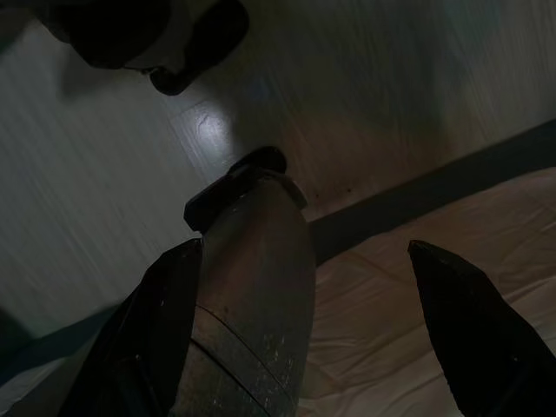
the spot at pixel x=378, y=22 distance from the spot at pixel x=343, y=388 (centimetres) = 52.9
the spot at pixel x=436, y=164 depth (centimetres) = 60.1
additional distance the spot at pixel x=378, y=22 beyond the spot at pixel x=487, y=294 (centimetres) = 47.0
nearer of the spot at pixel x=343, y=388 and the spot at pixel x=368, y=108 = spot at pixel x=343, y=388
